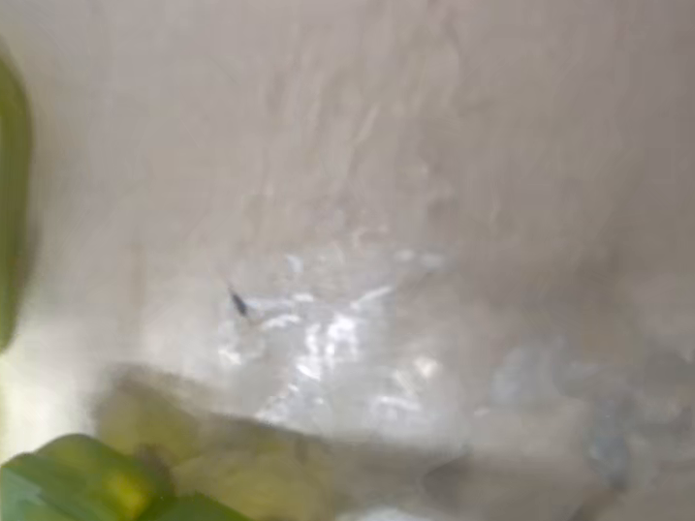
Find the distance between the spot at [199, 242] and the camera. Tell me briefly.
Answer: About 4.5 inches.
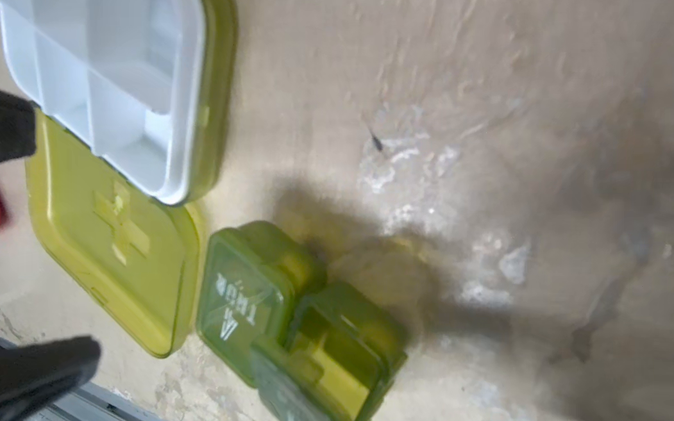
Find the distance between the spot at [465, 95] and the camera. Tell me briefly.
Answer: About 3.7 inches.
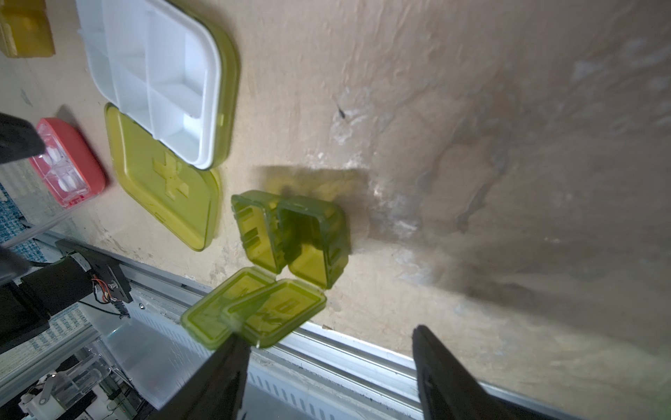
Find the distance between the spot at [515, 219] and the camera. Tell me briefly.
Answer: About 3.4 inches.
